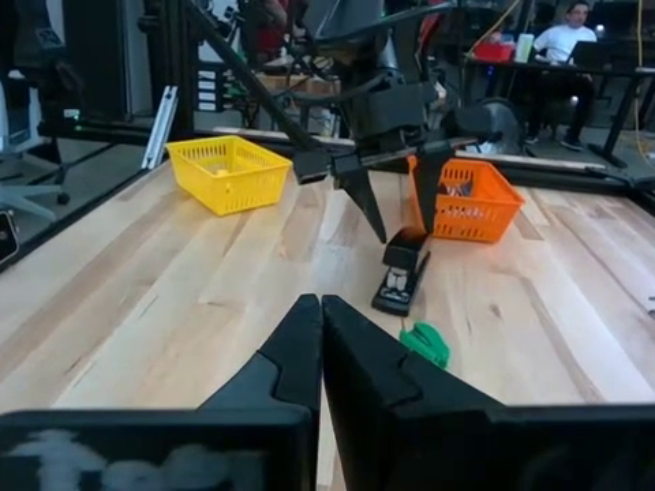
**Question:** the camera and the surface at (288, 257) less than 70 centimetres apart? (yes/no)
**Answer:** Yes

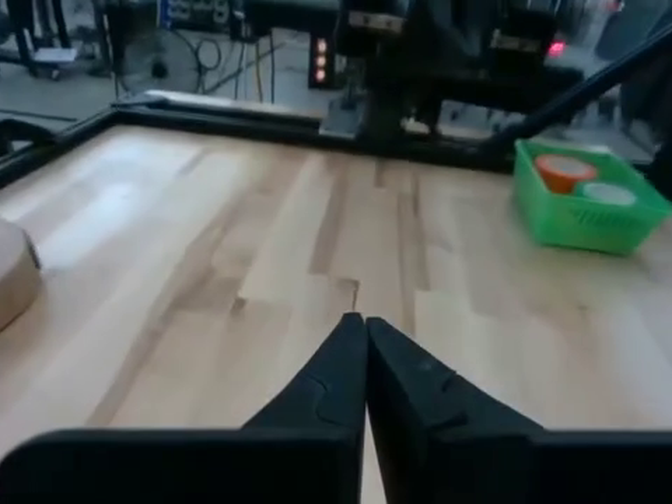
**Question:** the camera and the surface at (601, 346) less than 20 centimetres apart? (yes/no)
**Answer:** No

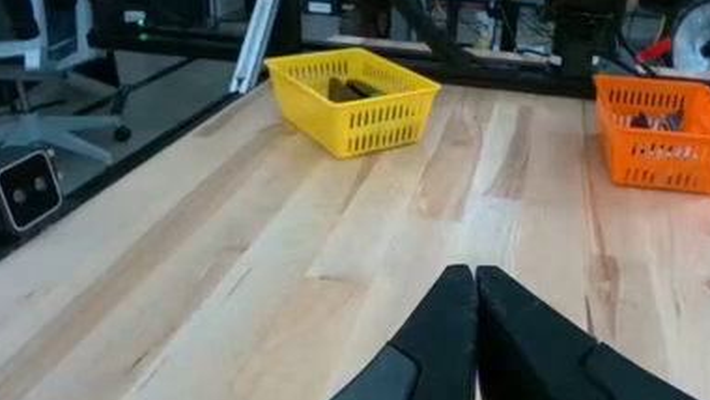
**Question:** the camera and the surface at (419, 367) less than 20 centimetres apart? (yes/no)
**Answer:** Yes

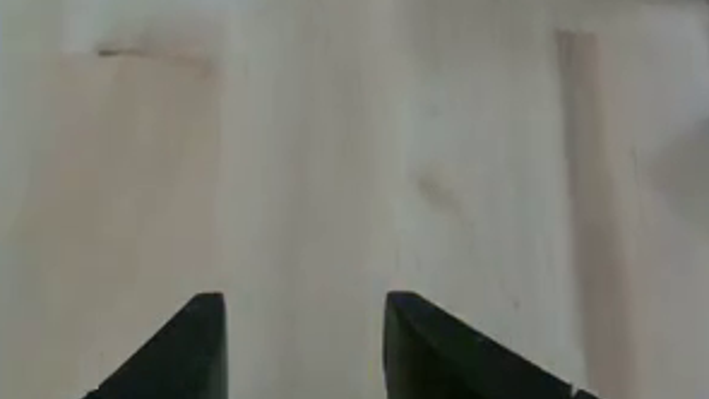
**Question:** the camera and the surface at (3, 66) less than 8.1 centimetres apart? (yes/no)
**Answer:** No

